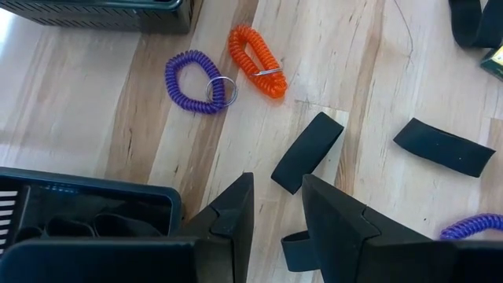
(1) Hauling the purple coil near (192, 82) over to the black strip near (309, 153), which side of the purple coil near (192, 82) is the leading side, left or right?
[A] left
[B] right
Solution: B
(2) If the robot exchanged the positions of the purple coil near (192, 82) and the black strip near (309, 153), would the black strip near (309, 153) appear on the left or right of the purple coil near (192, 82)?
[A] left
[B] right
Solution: A
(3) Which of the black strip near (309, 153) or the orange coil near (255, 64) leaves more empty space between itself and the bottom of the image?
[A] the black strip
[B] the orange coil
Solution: B
